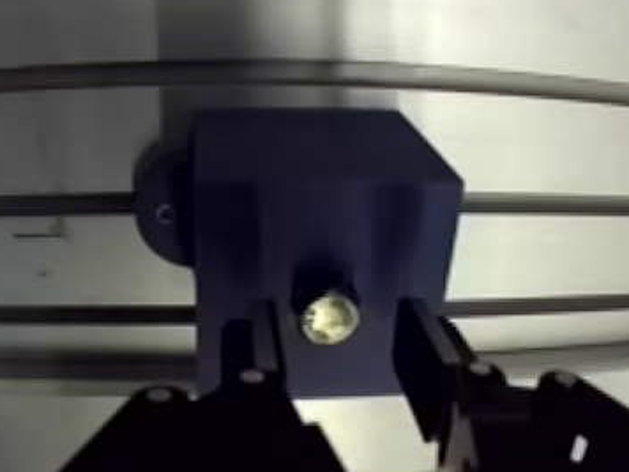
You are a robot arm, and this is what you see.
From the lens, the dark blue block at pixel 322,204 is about 17.8 cm away.
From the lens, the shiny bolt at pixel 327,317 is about 18.1 cm away.
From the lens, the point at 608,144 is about 26.7 cm away.
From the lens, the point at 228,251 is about 17.8 cm away.
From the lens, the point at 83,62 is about 22.0 cm away.
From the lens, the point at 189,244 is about 24.2 cm away.
